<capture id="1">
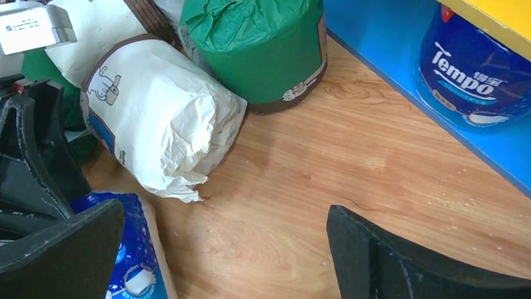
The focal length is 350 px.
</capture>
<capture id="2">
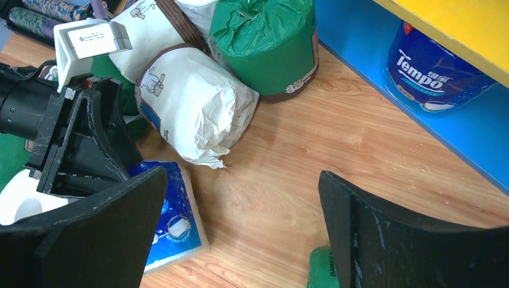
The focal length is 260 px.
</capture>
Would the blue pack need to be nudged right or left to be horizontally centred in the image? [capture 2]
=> left
